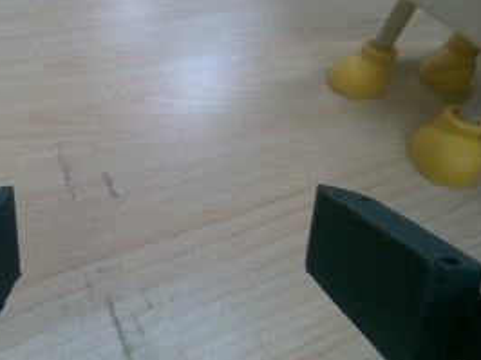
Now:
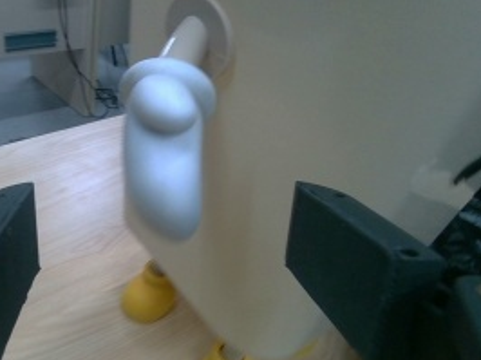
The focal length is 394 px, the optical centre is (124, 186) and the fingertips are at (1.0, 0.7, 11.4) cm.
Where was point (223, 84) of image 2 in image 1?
out of view
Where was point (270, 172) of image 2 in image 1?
out of view
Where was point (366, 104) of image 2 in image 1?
out of view
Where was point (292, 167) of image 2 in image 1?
out of view
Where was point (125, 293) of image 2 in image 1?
[336, 69]
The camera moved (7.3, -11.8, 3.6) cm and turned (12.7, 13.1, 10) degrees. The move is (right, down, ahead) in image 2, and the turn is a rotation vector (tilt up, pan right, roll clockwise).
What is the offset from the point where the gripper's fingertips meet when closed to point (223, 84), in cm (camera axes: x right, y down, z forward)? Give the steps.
In image 1: out of view, so can't triangulate
Depth ≈ 16.8 cm
Right of the camera = (x - centre x) · depth / focal length = (223 - 124) · 16.8 / 394 = 4.2 cm
Down from the camera = (y - centre y) · depth / focal length = (84 - 186) · 16.8 / 394 = -4.3 cm
From the fingertips = (right, down, depth) - fingertips = (4.2, -4.3, 16.8) - (1.0, 0.7, 11.4) = (3.2, -5.0, 5.4) cm
Between the fingers? no
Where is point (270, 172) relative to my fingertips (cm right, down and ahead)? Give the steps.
In image 1: out of view, so can't triangulate
Depth ≈ 15.9 cm
Right of the camera = (x - centre x) · depth / focal length = (270 - 124) · 15.9 / 394 = 5.9 cm
Down from the camera = (y - centre y) · depth / focal length = (172 - 186) · 15.9 / 394 = -0.6 cm
From the fingertips = (right, down, depth) - fingertips = (5.9, -0.6, 15.9) - (1.0, 0.7, 11.4) = (4.9, -1.3, 4.5) cm
Between the fingers? no
